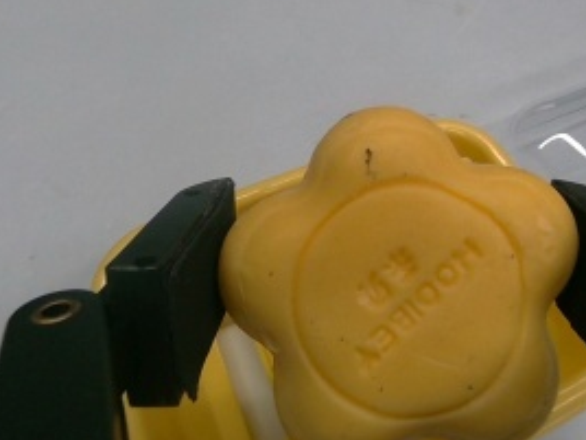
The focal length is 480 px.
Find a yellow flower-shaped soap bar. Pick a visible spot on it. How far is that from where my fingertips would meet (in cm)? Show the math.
Where the fingertips would meet: pixel (384, 215), depth ≈ 11.4 cm
Yellow flower-shaped soap bar: pixel (396, 265), depth ≈ 6.6 cm
Forward = object depth - fingertip depth = 6.6 - 11.4 = -4.8 cm
Right of the fingertips ≈ -0.2 cm
Down from the fingertips ≈ 0.4 cm
Distance = √(forward² + right² + down²) = √((-4.8)² + (-0.2)² + 0.4²) = 4.8 cm
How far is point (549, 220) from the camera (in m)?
0.07
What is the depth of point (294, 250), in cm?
6.7
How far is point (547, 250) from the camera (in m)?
0.07
